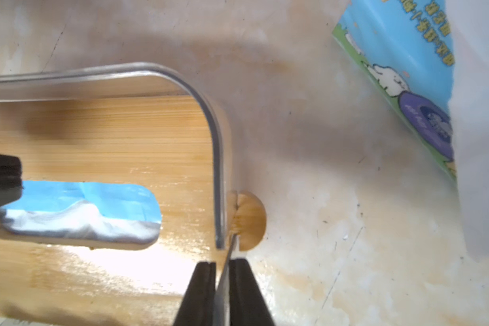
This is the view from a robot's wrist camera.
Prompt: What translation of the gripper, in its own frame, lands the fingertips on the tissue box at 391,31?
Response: Relative to the gripper's fingertips, the tissue box at 391,31 is positioned 76 millimeters right, 71 millimeters up and 62 millimeters forward.

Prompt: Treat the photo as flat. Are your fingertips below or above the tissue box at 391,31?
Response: The fingertips appear below the tissue box at 391,31 in the photo.

